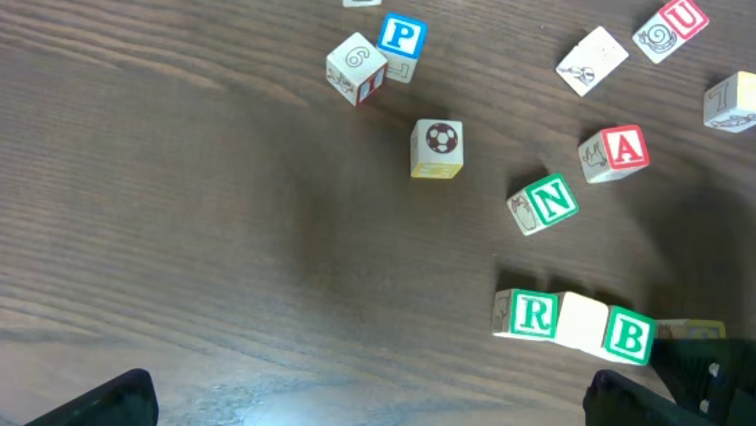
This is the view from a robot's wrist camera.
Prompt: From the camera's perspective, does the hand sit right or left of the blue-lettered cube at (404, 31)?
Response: left

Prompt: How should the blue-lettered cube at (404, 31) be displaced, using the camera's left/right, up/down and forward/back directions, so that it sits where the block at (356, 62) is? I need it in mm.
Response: 33 millimetres left, 24 millimetres down and 7 millimetres back

